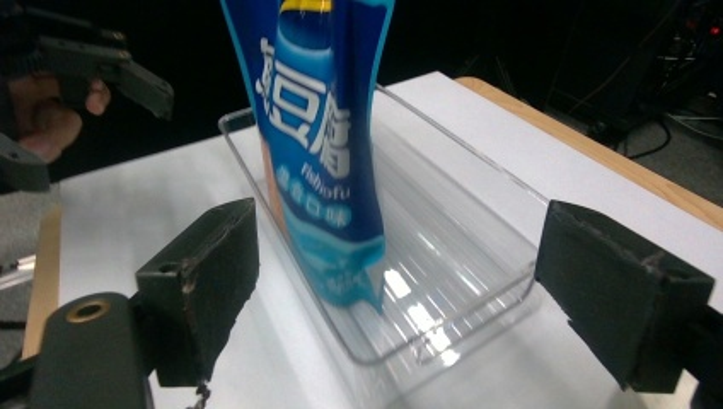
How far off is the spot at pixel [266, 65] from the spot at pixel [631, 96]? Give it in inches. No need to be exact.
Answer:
About 60 inches
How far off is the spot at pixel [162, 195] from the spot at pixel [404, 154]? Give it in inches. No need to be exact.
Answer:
About 10 inches
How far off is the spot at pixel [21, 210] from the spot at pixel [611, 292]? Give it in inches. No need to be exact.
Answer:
About 69 inches
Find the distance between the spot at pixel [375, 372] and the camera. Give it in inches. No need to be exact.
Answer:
About 9 inches
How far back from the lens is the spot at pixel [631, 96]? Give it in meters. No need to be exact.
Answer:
About 1.31 meters
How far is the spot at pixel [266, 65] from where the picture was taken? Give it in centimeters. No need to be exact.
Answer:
About 23 centimeters
